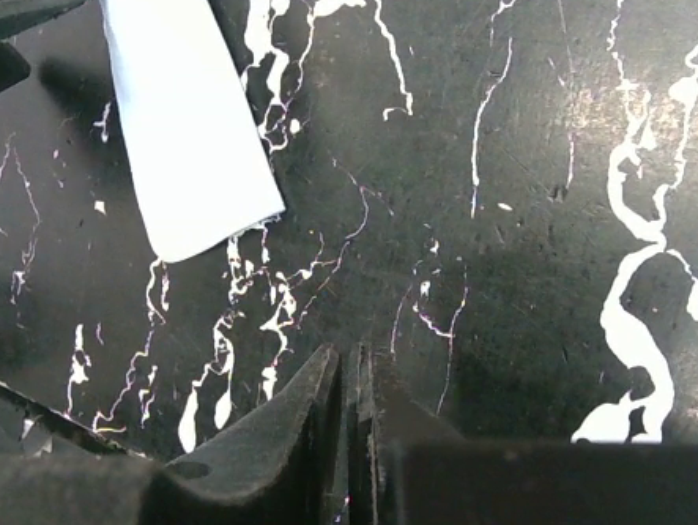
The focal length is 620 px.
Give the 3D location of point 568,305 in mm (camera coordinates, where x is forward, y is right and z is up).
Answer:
(180, 65, -13)

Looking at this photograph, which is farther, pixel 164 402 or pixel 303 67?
pixel 164 402

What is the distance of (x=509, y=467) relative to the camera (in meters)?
0.033

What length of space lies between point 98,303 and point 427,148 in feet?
0.518

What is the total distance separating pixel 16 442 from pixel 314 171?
209mm

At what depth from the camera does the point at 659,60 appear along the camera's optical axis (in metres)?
0.167

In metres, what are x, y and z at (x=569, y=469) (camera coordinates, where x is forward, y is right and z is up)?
(0.033, 0.012, -0.011)

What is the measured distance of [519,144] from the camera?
0.185 meters

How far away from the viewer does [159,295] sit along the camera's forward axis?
0.825ft

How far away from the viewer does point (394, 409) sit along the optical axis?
0.098 meters

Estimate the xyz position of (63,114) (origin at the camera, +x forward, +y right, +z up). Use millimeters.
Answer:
(271, -121, 63)

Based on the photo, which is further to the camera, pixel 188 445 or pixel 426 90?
pixel 188 445

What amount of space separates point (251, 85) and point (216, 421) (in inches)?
5.01

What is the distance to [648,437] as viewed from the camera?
0.562 feet

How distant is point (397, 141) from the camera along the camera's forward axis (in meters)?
0.202

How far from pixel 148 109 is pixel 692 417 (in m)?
0.218

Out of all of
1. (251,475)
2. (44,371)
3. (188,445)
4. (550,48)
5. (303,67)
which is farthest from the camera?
(44,371)

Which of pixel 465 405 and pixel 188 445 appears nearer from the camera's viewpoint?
pixel 465 405

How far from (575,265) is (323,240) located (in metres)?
0.084

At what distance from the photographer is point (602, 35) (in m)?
0.173

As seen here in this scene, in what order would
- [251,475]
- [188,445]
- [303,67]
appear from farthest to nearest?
1. [188,445]
2. [303,67]
3. [251,475]

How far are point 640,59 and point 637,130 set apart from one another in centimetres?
1.9

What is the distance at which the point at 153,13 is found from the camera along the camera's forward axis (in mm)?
246
